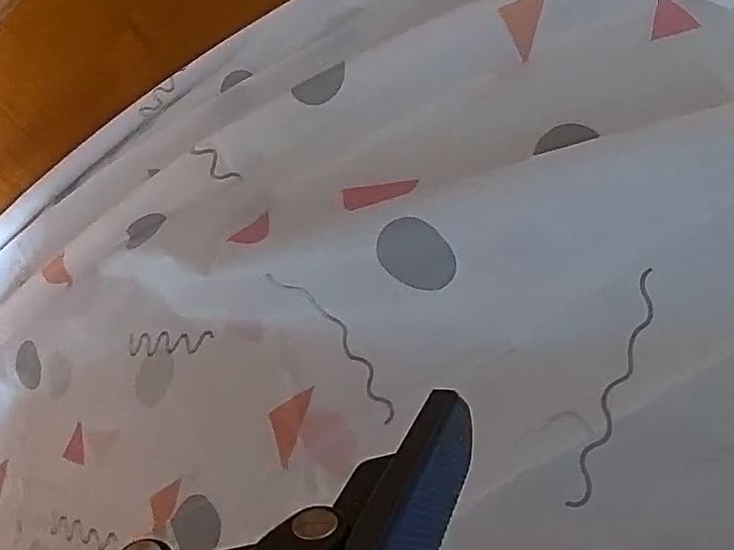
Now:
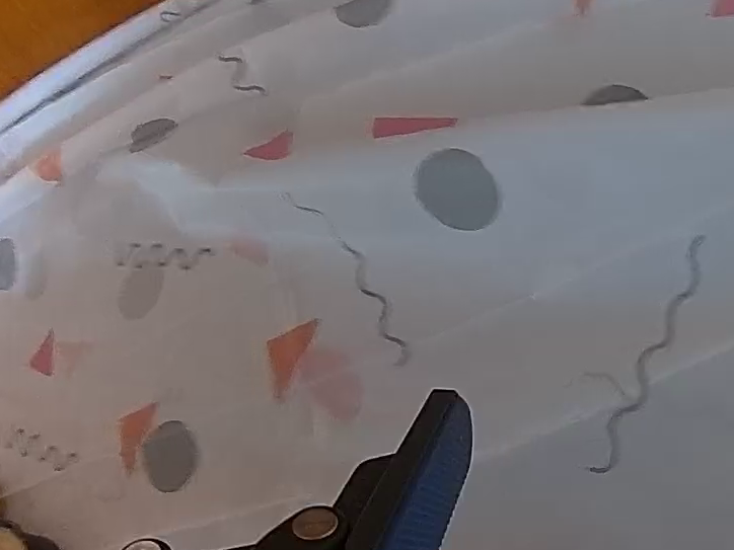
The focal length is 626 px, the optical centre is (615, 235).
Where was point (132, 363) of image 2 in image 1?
[154, 445]
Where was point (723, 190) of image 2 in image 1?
[662, 222]
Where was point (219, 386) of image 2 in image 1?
[232, 459]
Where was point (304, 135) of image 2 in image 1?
[281, 214]
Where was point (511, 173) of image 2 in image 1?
[461, 233]
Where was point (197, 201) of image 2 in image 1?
[192, 289]
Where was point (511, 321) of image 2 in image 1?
[483, 371]
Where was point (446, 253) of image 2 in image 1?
[417, 314]
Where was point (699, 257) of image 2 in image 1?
[650, 289]
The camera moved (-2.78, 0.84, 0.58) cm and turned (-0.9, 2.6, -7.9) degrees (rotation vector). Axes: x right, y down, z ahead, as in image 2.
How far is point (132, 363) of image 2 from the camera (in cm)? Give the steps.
Same point in image 1: (154, 445)
Lens distortion: too large to triangulate
Depth: about 20.9 cm
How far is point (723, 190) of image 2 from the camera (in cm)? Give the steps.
Same point in image 1: (662, 222)
Lens distortion: small
With the camera's turn undone = (662, 222) rotated by (0.9, -2.6, 7.9) degrees = (636, 217)
Shift in x = 636 - 723 = -87 px
Pixels from centre = 636 - 615 = 21 px
Depth = (focal length * move right - pixels from centre * move ahead) / shift = (626 * (-2.78) - 21 * 0.58) / (-87) = (-1740.28 - 12.18) / (-87) = -1752.46 / (-87) = 20.1 cm
